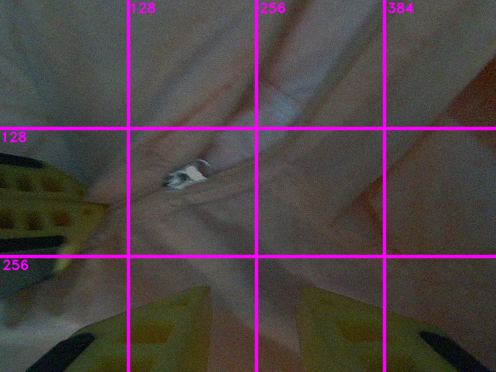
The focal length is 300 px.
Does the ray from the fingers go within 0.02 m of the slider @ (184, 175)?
Nope
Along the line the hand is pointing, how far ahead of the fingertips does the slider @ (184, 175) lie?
The slider @ (184, 175) is 0.056 m ahead.
